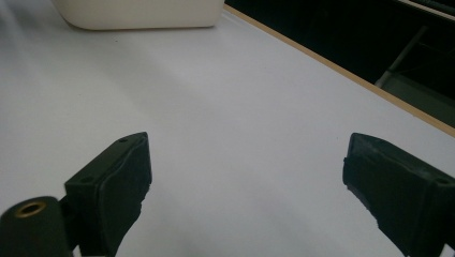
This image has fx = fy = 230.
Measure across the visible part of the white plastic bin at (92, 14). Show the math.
Physical size ≈ 22.6 cm
Edge pixels: (61, 14), (219, 14)
Size in the image = 219 - 61 = 158 px
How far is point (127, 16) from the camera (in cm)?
30.7
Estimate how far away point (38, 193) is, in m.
0.138
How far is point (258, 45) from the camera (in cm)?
40.4
